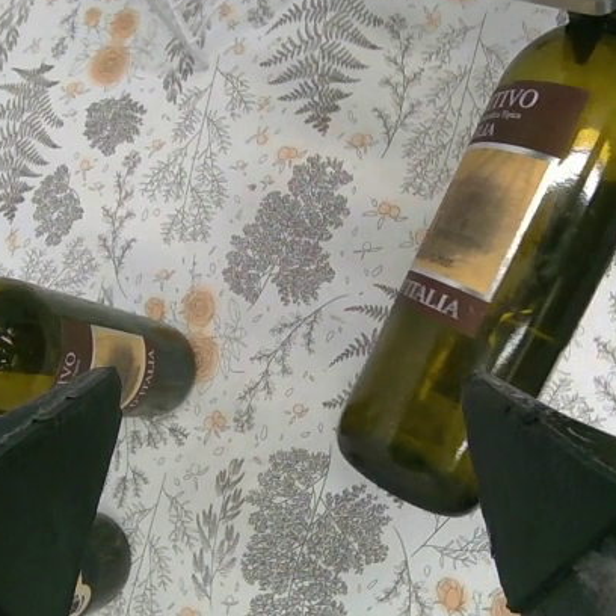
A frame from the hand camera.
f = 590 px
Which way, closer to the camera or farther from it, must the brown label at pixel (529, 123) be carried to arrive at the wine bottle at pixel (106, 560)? Farther
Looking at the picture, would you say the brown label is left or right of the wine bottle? Right
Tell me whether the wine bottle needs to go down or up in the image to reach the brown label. Up
